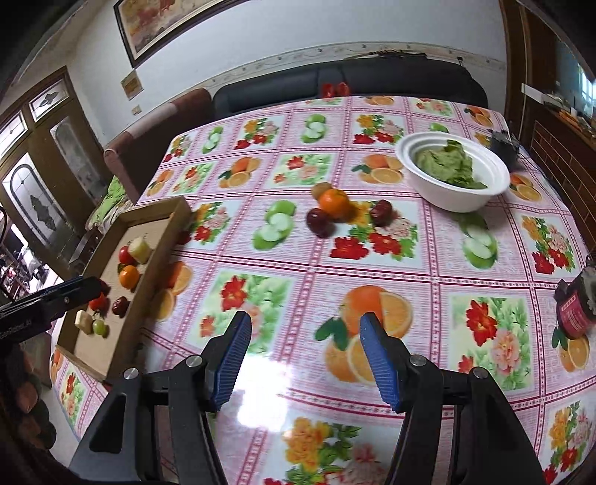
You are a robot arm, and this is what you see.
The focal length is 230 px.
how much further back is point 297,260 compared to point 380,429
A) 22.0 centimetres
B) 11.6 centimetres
B)
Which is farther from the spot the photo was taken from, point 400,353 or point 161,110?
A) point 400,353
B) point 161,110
B)
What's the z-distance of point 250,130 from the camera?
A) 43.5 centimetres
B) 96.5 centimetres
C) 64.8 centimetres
A)
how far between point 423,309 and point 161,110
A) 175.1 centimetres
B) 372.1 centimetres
A)
